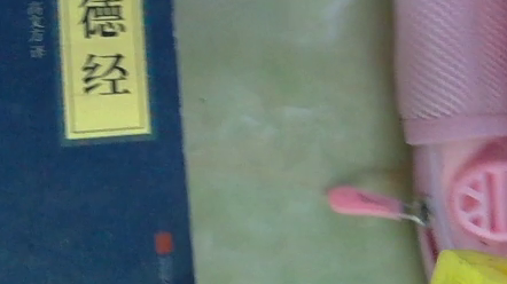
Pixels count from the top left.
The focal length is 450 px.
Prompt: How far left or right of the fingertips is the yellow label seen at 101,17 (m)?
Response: 0.040 m left

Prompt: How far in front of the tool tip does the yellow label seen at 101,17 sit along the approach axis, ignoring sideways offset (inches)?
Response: 3.6 in

